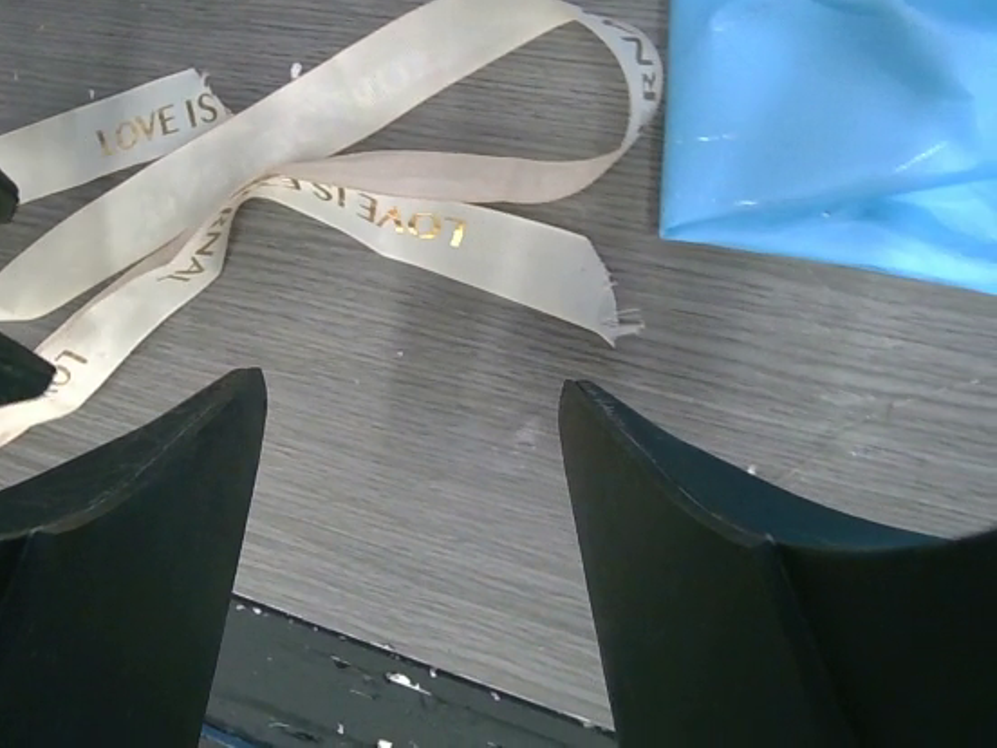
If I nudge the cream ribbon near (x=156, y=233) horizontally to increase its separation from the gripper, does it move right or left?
Left.

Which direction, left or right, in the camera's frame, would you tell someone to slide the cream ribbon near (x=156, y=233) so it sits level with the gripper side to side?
Right.

